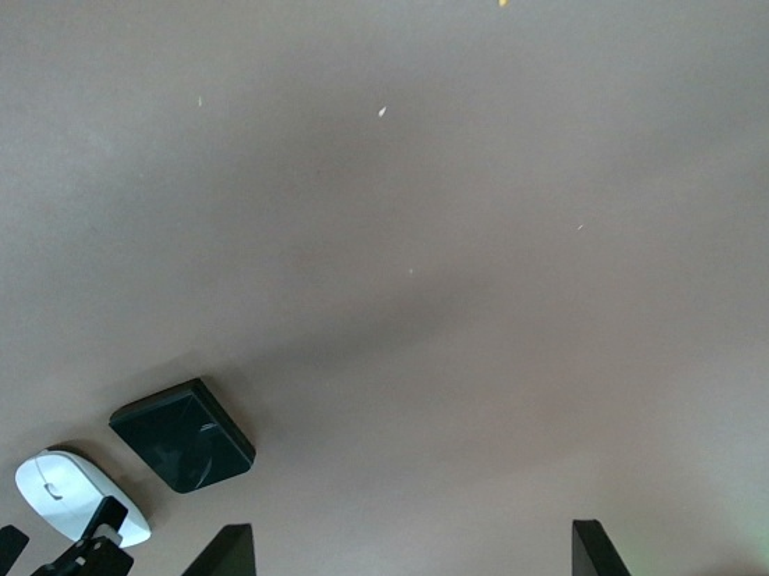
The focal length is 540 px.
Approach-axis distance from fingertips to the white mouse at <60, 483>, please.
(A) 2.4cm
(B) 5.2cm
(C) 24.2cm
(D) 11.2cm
C
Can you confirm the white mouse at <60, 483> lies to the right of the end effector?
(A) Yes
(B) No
B
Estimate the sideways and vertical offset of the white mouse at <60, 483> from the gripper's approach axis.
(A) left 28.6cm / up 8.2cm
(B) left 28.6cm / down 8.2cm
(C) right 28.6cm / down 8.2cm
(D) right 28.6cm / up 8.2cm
B
